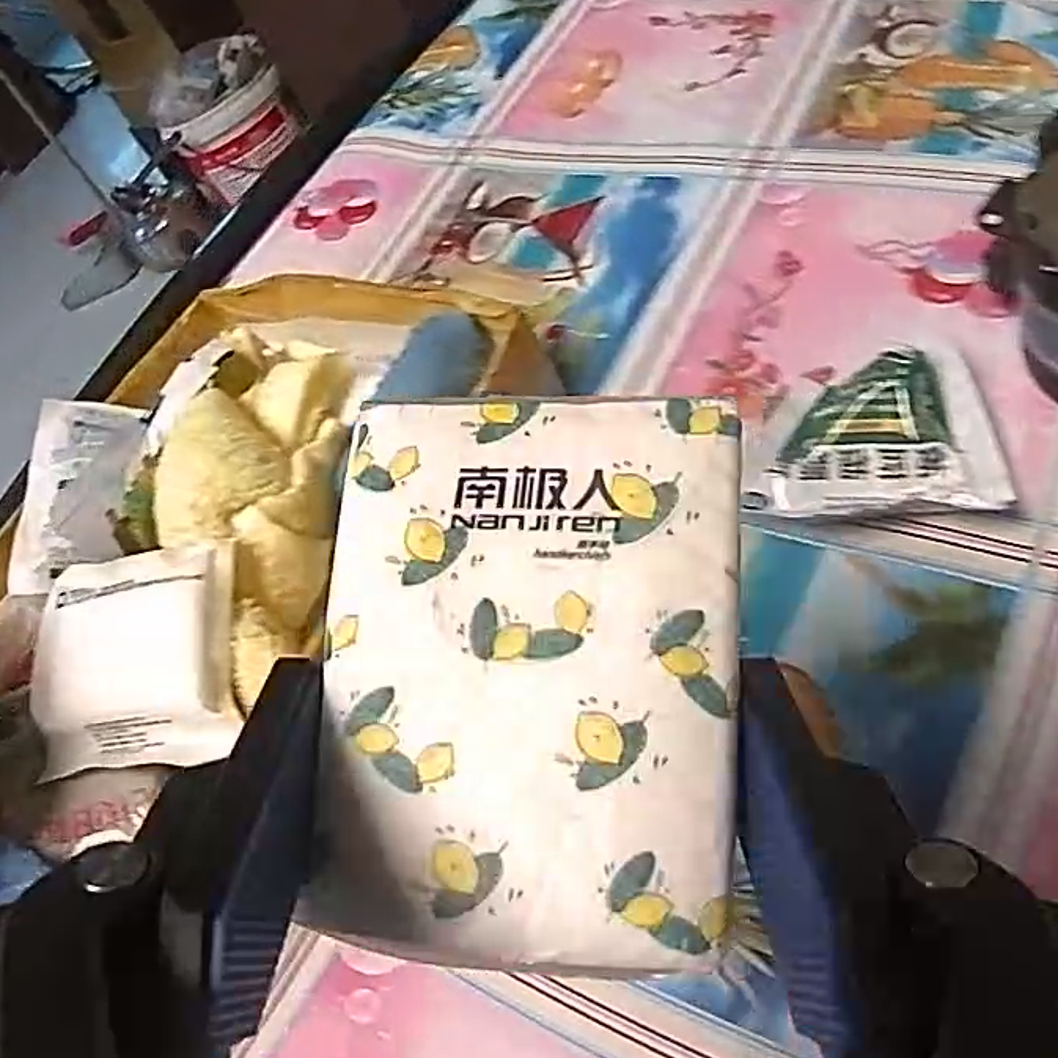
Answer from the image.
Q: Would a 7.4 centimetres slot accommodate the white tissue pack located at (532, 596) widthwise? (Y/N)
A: Y
